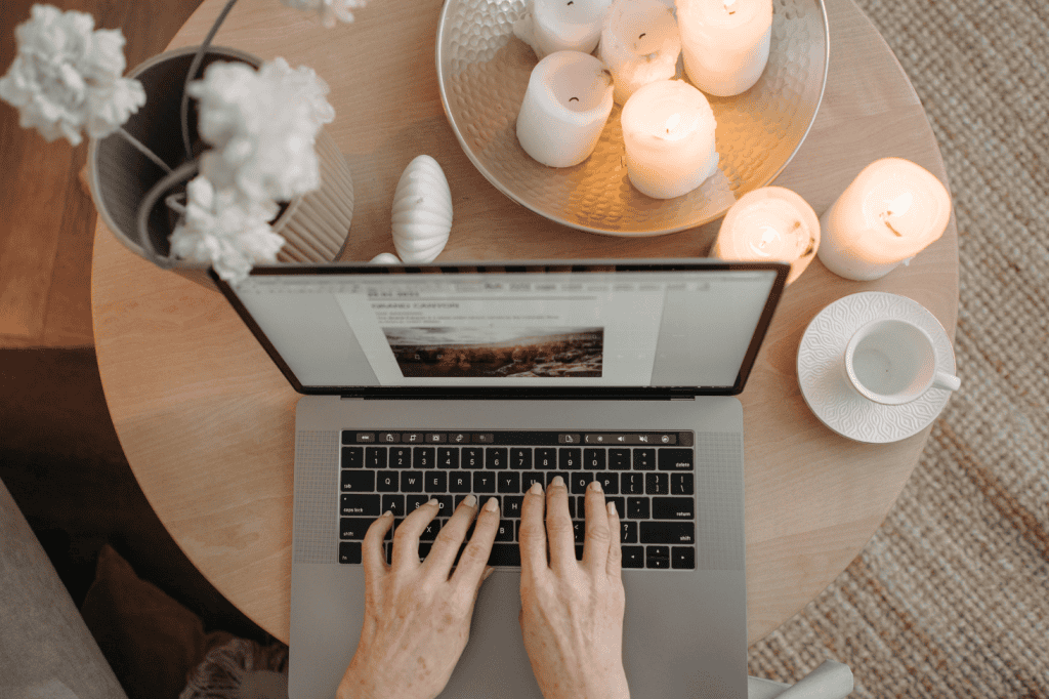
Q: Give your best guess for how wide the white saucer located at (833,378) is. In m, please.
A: 0.120 m.
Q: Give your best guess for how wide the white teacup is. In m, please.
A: 0.066 m.
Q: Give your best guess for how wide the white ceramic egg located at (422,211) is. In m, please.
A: 0.044 m.
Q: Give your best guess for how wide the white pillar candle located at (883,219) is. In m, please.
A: 0.070 m.
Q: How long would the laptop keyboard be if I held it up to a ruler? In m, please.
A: 0.275 m.
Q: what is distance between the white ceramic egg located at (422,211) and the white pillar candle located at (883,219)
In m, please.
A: 0.340 m.
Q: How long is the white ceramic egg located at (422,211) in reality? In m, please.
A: 0.082 m.
